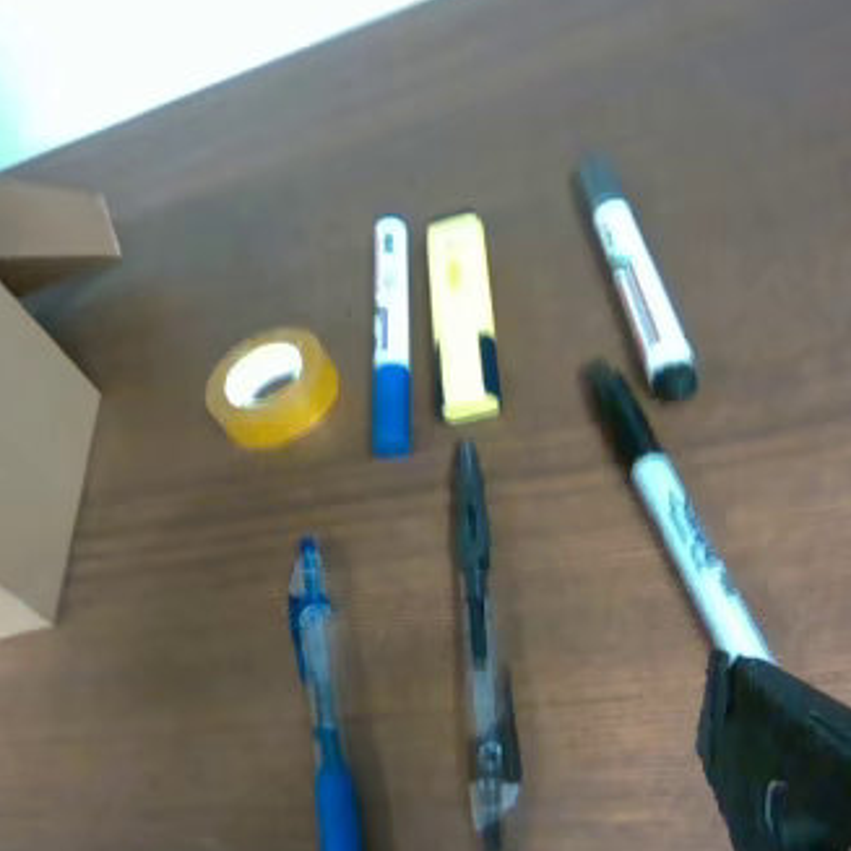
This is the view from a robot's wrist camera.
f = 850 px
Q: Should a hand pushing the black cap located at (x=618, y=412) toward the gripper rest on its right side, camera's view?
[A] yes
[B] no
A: A
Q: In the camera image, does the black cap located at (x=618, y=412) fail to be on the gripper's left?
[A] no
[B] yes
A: B
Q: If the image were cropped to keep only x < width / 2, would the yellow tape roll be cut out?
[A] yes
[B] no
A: B
